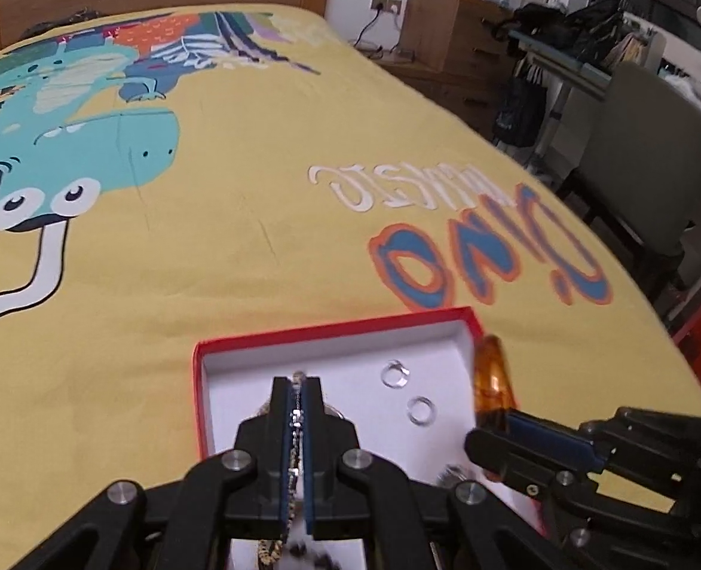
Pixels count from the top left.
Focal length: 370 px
| closer: the spot at column 141, row 387 or the spot at column 162, row 139 | The spot at column 141, row 387. |
| Euclidean distance the spot at column 162, row 139 to the spot at column 116, row 159 | 8 centimeters. |
| the spot at column 524, row 366 compared to the spot at column 167, row 165, nearer | The spot at column 524, row 366. |
| distance from the spot at column 524, row 366 to the spot at column 438, row 20 | 165 centimeters. |
